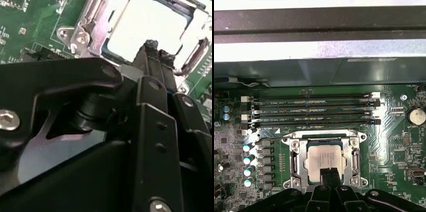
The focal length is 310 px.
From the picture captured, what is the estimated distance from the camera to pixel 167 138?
87mm

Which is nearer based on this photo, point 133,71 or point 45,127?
point 45,127

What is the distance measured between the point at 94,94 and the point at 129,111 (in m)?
0.01

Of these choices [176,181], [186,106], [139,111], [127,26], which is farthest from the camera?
[127,26]

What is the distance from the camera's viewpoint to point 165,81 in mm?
133

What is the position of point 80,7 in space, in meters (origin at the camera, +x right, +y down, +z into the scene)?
(-0.016, -0.063, 0.193)

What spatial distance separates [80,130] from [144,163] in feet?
0.13

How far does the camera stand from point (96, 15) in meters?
0.19

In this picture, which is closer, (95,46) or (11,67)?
(11,67)

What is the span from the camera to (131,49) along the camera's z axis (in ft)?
0.65

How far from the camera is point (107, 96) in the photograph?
0.11 meters

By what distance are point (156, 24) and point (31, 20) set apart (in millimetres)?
82

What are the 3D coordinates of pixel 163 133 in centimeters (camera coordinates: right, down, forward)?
(1.7, 0.8, 8.9)

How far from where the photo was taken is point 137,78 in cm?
12.7

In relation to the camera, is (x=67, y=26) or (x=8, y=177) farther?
(x=67, y=26)

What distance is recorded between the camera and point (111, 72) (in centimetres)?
11.2

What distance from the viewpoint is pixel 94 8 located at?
0.612ft

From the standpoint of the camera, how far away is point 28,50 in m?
0.21

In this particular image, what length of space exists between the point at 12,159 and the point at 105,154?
2.3 centimetres

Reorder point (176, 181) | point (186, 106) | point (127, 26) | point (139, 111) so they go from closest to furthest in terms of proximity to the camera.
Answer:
point (176, 181) < point (139, 111) < point (186, 106) < point (127, 26)

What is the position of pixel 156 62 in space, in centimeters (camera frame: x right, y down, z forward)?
(2.4, -2.1, 14.3)

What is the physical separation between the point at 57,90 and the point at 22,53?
13.5 cm
